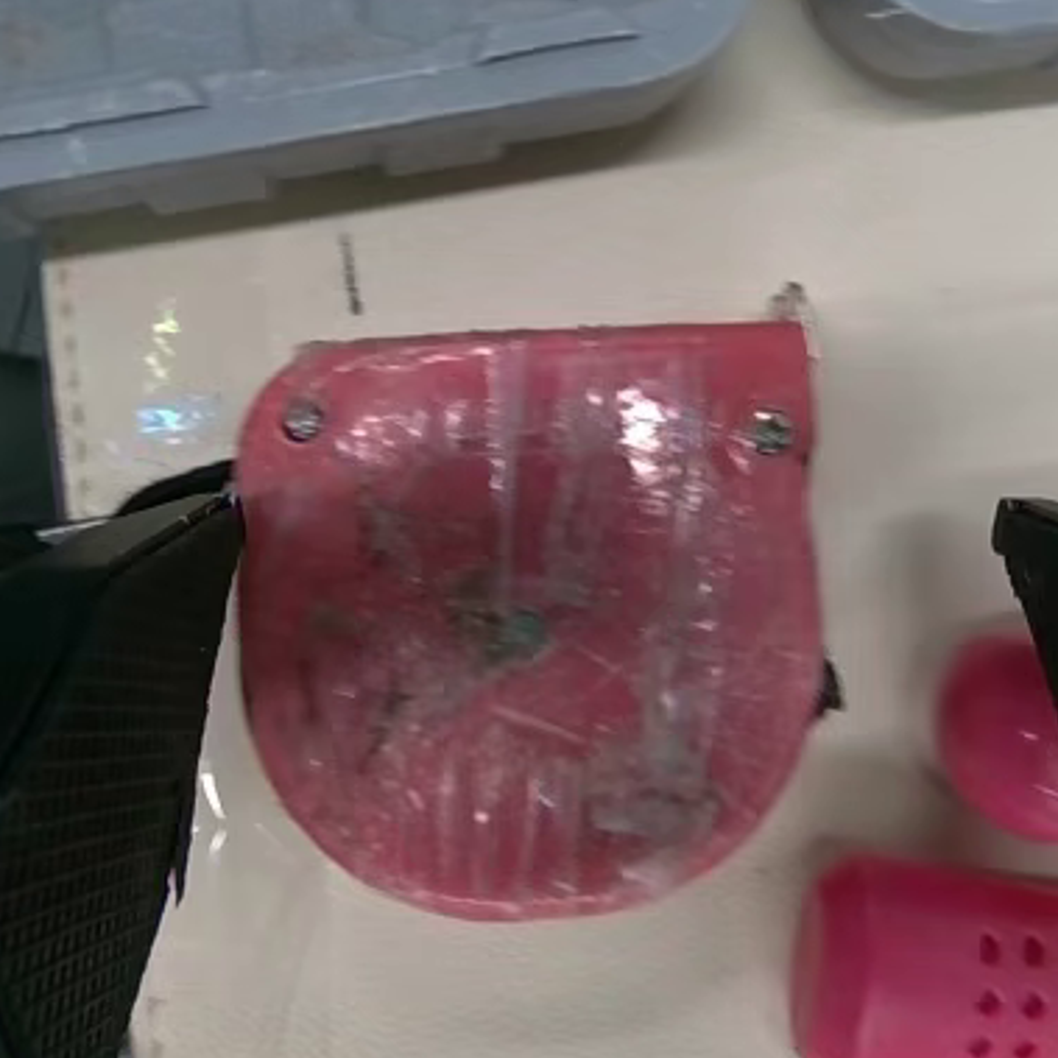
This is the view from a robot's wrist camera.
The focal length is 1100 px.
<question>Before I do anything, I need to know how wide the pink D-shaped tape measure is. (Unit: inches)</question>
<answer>2.1</answer>
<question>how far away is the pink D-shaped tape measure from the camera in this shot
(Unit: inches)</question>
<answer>3.9</answer>
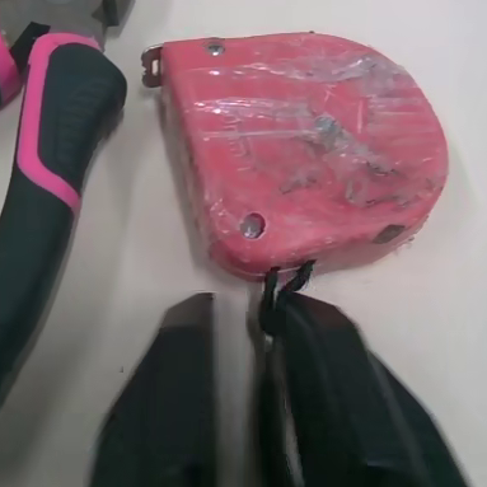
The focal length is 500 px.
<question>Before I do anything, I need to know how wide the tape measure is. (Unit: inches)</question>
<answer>2.2</answer>
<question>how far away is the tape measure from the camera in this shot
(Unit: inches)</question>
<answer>4.0</answer>
